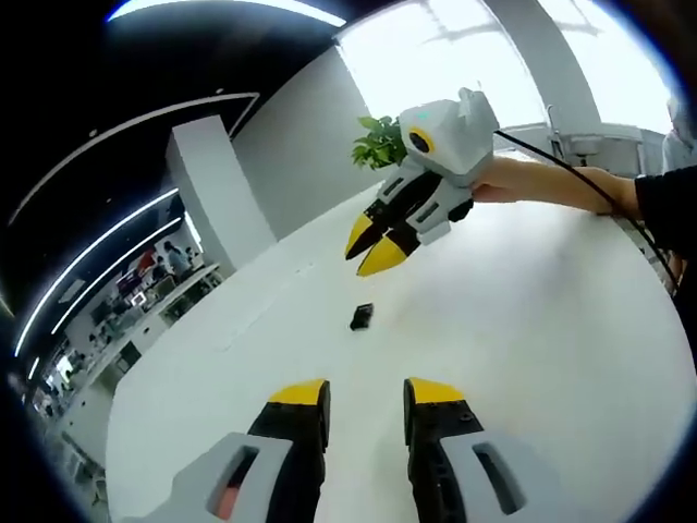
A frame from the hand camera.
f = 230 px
Next: the spot at pixel (267, 170) or the spot at pixel (414, 428), which is closer to the camera?
Answer:
The spot at pixel (414, 428)
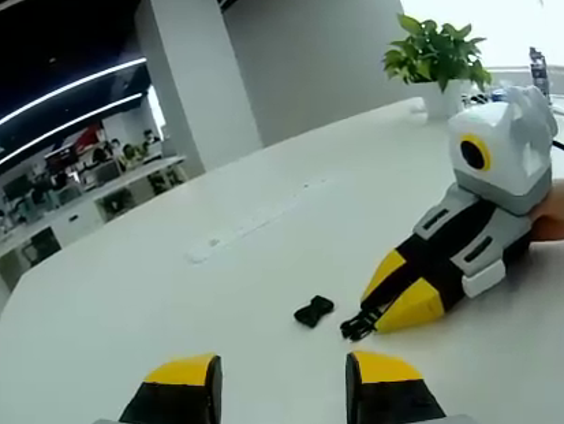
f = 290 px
Next: the spot at pixel (186, 74) or the spot at pixel (392, 263), which is closer to the camera?
Answer:
The spot at pixel (392, 263)
